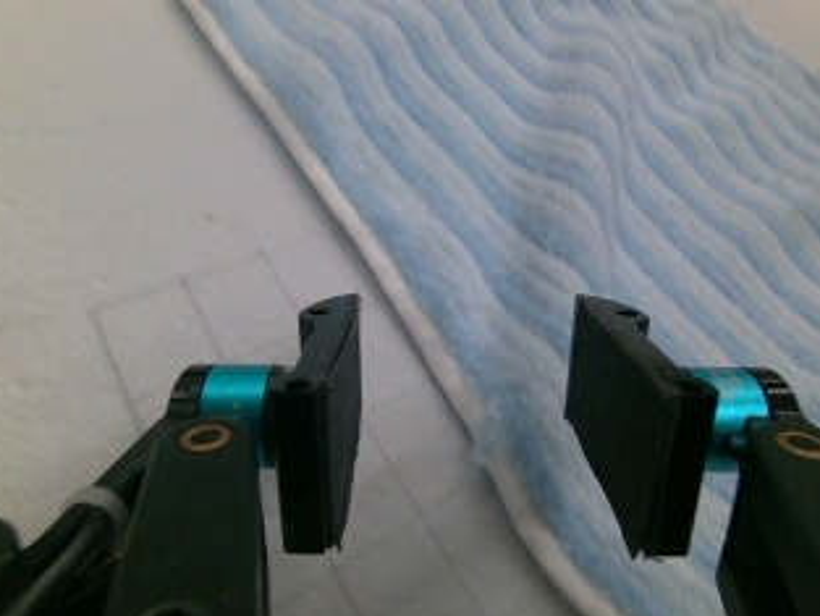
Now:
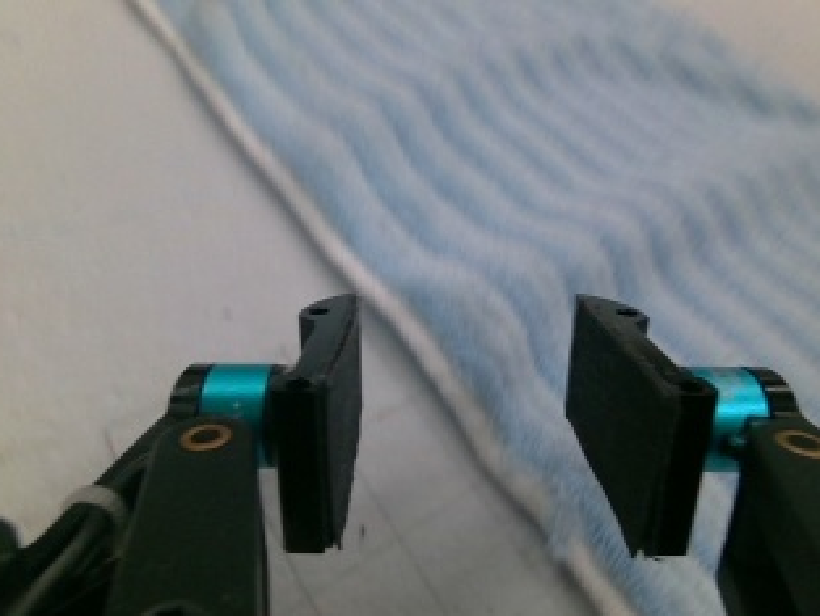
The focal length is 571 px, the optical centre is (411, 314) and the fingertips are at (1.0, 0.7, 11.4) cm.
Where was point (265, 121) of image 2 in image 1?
[249, 41]
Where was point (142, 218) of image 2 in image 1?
[130, 125]
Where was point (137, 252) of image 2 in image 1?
[125, 156]
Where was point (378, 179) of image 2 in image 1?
[357, 106]
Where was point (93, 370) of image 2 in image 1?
[82, 258]
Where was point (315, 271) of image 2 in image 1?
[295, 186]
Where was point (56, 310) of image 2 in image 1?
[47, 203]
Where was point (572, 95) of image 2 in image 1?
[548, 38]
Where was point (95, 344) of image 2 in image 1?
[84, 235]
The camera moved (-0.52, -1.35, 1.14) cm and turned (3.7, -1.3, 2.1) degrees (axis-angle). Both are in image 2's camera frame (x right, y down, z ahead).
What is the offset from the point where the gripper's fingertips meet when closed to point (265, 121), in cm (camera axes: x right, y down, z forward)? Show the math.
Match in image 1: (249, 41)
Lens distortion: small
Corrected for the turn = (249, 41) rotated by (-3.7, 1.3, -2.1) degrees = (258, 92)
Shift in y = 92 - 121 = -29 px
Pixels from centre = 92 - 314 = -222 px
Depth = (focal length * move down - pixels from centre * move ahead) / shift = (571 * (-1.35) - (-222) * 1.14) / (-29) = (-770.85 - (-253.08)) / (-29) = -517.77 / (-29) = 17.9 cm
Right of the camera = (x - centre x) * depth / focal length = (265 - 411) * 17.9 / 571 = -4.6 cm
Down from the camera = (y - centre y) * depth / focal length = (121 - 314) * 17.9 / 571 = -6.1 cm
From the fingertips = (right, down, depth) - fingertips = (-4.6, -6.1, 17.9) - (1.0, 0.7, 11.4) = (-5.6, -6.8, 6.5) cm
Between the fingers? no
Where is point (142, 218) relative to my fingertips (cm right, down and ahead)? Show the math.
Match in image 1: (130, 125)
Lens distortion: small
Corrected for the turn = (130, 125) rotated by (-3.7, 1.3, -2.1) degrees = (145, 177)
Shift in y = 177 - 218 = -41 px
Pixels from centre = 177 - 314 = -137 px
Depth = (focal length * move down - pixels from centre * move ahead) / shift = (571 * (-1.35) - (-137) * 1.14) / (-41) = (-770.85 - (-156.18)) / (-41) = -614.67 / (-41) = 15.0 cm
Right of the camera = (x - centre x) * depth / focal length = (142 - 411) * 15.0 / 571 = -7.1 cm
Down from the camera = (y - centre y) * depth / focal length = (218 - 314) * 15.0 / 571 = -2.5 cm
From the fingertips = (right, down, depth) - fingertips = (-7.1, -2.5, 15.0) - (1.0, 0.7, 11.4) = (-8.1, -3.2, 3.6) cm
Between the fingers? no
